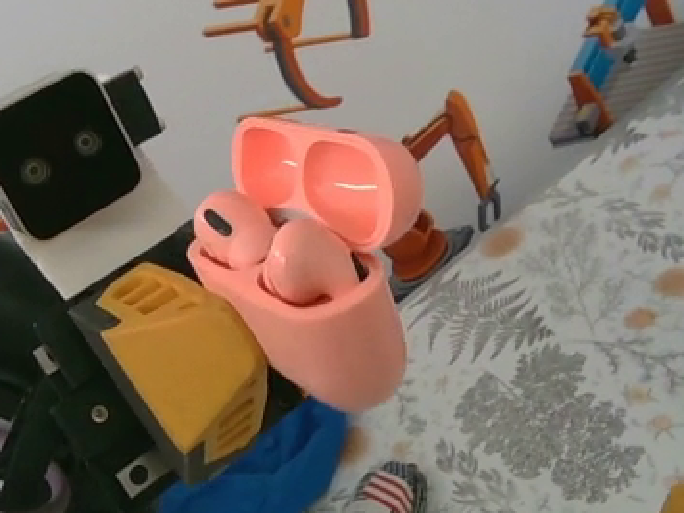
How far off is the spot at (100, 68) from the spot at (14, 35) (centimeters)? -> Approximately 7.4 centimeters.
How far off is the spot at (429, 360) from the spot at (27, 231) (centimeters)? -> Approximately 49.2 centimeters.
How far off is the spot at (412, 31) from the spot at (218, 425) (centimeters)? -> Approximately 61.5 centimeters.
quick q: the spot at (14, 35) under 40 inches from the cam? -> yes
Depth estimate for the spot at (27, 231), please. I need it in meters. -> The depth is 0.218 meters.
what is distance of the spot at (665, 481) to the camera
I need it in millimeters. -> About 481 millimeters.
